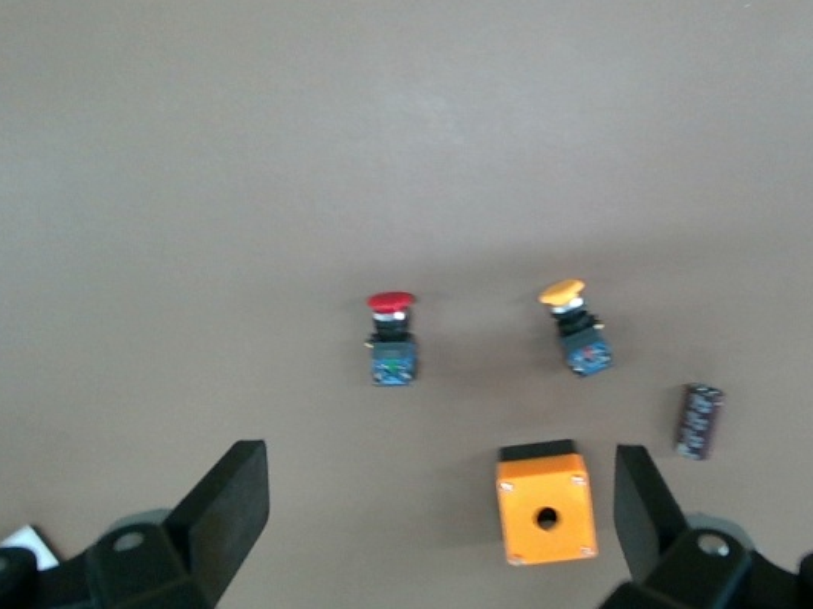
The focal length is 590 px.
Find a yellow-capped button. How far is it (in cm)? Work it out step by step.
Location: (562, 291)
Opposite edges: (544, 302), (583, 282)
Span in pixels = √((583 − 544)² + (302 − 282)²) = 44 px
Real span ≈ 3.8 cm
Distance = focal length × real span / span in pixels = 590 × 3.8 / 44 = 51.0 cm
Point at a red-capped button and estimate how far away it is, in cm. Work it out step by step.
Location: (395, 302)
Opposite edges: (368, 302), (412, 302)
Span in pixels = 412 − 368 = 44 px
Real span ≈ 3.9 cm
Distance = focal length × real span / span in pixels = 590 × 3.9 / 44 = 52.3 cm
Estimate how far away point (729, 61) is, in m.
0.51
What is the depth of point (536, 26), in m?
0.51
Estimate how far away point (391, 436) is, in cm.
55.2
